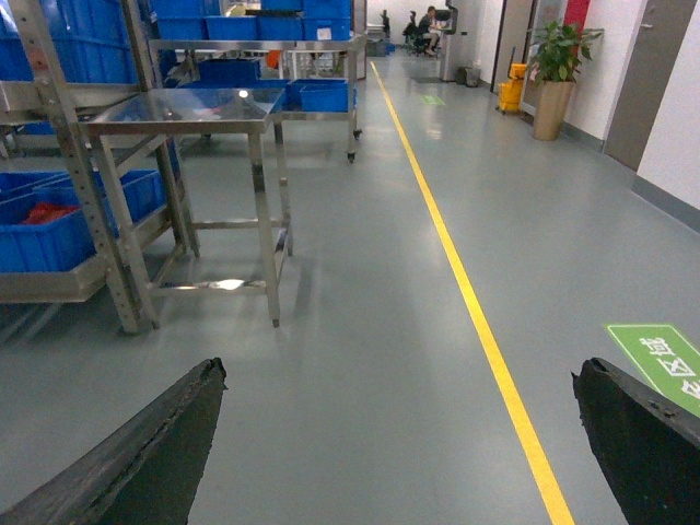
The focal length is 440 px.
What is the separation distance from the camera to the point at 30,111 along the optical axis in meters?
1.170

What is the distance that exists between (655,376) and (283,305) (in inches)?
54.55

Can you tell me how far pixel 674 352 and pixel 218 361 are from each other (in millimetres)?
1946

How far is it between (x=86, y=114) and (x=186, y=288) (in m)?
0.637

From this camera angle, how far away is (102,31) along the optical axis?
5.236ft

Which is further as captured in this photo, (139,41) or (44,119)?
(139,41)

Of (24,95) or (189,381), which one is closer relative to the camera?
(189,381)

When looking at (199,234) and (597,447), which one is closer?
(597,447)

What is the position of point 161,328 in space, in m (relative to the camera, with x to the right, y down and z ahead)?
(-0.758, 0.224, 1.692)

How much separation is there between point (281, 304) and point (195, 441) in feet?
5.822

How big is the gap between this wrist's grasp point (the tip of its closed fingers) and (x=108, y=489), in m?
0.060

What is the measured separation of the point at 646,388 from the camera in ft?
0.285

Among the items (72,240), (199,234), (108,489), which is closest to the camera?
(108,489)

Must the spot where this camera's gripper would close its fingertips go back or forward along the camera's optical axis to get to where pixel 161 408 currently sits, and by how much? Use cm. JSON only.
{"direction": "back", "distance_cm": 2.1}

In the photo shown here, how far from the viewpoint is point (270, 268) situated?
5.129 ft

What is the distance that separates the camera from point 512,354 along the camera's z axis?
158.1cm

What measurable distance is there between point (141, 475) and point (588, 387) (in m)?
0.088

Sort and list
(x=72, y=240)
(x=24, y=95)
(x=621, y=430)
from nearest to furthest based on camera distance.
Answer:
(x=621, y=430) → (x=24, y=95) → (x=72, y=240)

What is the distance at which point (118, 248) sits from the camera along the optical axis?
4.939ft

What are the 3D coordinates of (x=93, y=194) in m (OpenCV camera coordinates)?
(-0.819, -0.238, 1.356)

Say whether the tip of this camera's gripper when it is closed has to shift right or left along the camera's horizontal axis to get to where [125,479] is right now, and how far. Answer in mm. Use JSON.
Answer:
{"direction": "left", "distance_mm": 43}

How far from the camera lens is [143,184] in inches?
77.43

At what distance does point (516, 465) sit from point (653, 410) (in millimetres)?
1282

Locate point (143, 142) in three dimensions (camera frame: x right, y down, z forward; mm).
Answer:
(-794, -475, 1625)

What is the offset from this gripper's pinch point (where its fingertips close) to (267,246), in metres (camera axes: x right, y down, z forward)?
(-0.321, -0.106, 1.416)

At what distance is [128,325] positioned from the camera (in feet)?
5.294

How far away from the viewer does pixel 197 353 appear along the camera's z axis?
5.159ft
